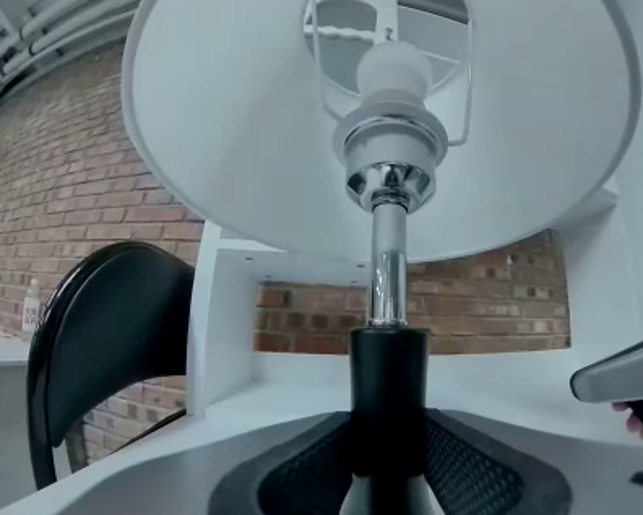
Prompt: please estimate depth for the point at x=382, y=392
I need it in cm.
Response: 8.5 cm or so.

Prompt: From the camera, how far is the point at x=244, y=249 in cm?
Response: Roughly 36.4 cm from the viewpoint.

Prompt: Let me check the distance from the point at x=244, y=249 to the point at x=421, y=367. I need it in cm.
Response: Just about 32.2 cm.

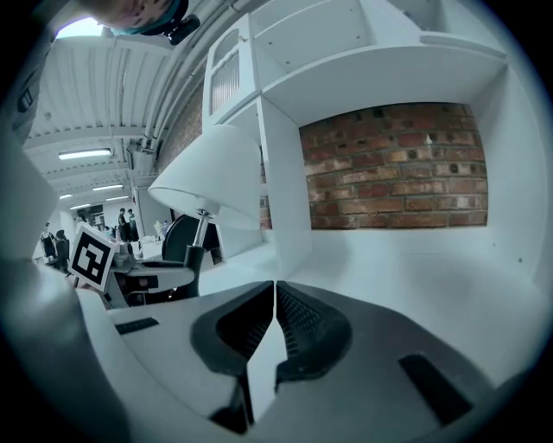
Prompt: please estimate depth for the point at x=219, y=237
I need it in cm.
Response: 48.0 cm or so.

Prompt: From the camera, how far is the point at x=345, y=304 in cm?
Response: Roughly 6.3 cm from the viewpoint.

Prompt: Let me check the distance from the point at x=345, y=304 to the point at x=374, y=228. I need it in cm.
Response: Just about 49.3 cm.

